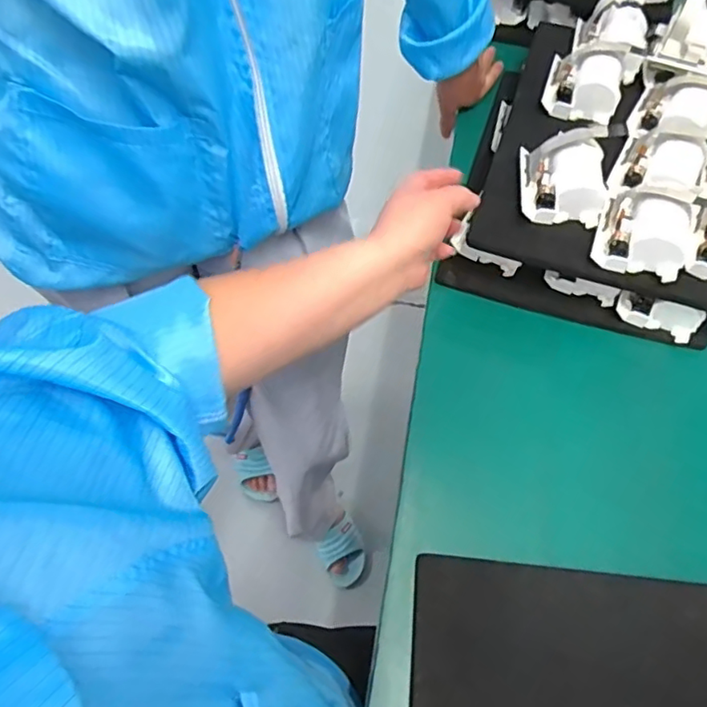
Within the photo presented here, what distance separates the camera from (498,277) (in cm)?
56.3

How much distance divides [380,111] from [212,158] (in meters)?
0.86

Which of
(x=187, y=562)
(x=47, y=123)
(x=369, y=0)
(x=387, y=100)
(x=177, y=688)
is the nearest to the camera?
(x=177, y=688)

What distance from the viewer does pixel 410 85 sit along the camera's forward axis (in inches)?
48.00

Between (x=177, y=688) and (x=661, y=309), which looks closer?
(x=177, y=688)

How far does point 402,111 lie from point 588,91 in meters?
0.74

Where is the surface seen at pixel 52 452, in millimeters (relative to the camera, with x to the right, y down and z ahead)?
(-141, 47, 265)

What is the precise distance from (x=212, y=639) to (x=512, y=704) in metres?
0.25

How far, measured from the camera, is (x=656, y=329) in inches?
20.95

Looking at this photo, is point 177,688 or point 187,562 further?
point 187,562

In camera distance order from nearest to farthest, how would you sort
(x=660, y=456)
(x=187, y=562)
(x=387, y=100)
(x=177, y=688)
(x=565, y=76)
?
(x=177, y=688) < (x=187, y=562) < (x=660, y=456) < (x=565, y=76) < (x=387, y=100)

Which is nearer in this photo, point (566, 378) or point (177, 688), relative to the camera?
point (177, 688)

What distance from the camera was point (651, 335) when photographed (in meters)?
0.54

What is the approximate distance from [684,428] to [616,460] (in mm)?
69

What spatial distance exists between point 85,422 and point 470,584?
0.30 metres

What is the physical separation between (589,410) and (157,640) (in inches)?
17.54

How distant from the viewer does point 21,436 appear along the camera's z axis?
25.9 cm

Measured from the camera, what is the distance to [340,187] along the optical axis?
55.3 cm

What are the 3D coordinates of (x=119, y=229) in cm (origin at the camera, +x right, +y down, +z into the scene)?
(-20.6, -10.9, 50.2)

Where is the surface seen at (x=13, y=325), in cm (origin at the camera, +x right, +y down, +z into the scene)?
(-20.9, -1.7, 34.8)

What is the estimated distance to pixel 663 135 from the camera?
0.54 metres

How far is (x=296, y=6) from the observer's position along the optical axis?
40.8cm

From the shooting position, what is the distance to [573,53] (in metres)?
0.61
